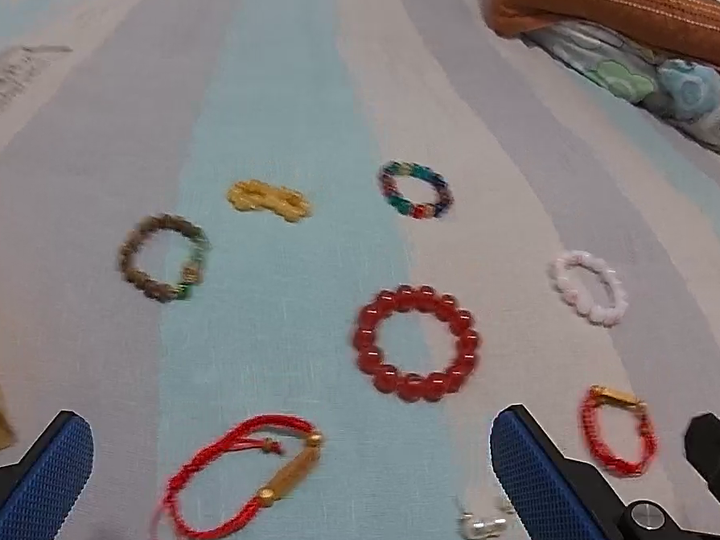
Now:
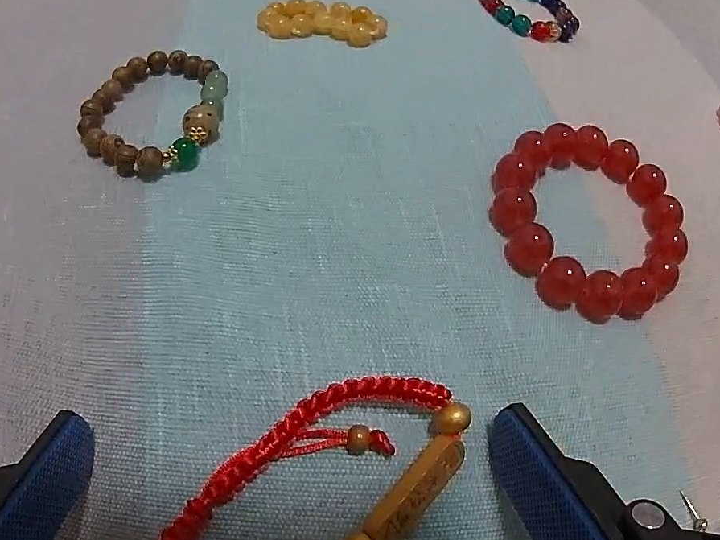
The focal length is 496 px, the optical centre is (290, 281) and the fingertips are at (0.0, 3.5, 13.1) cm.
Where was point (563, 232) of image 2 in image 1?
[395, 350]
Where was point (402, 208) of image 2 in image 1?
[305, 330]
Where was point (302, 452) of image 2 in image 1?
[239, 449]
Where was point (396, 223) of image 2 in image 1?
[300, 339]
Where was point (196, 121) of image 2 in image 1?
[190, 271]
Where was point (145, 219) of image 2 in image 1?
[160, 323]
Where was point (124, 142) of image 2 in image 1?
[148, 277]
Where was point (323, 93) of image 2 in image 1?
[266, 253]
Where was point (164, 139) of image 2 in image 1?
[171, 277]
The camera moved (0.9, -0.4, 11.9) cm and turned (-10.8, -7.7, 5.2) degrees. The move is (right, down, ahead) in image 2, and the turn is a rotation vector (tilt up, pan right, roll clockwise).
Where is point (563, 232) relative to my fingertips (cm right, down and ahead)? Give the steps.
Same point in image 1: (395, 350)
Lens distortion: too large to triangulate
Depth by eye ≈ 13.6 cm
Right of the camera ≈ 8.4 cm
Down from the camera ≈ -1.5 cm
From the fingertips = (right, down, depth) - fingertips = (8.4, -1.5, 13.6) - (0.0, 3.5, 13.1) = (8.4, -5.0, 0.5) cm
Between the fingers? no
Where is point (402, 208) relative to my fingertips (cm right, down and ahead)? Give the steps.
Same point in image 1: (305, 330)
Lens distortion: too large to triangulate
Depth by eye ≈ 14.1 cm
Right of the camera = (x - centre x) × depth / focal length = (402 - 290) × 14.1 / 496 = 3.2 cm
Down from the camera = (y - centre y) × depth / focal length = (208 - 281) × 14.1 / 496 = -2.1 cm
From the fingertips = (right, down, depth) - fingertips = (3.2, -2.1, 14.1) - (0.0, 3.5, 13.1) = (3.2, -5.6, 1.0) cm
Between the fingers? no
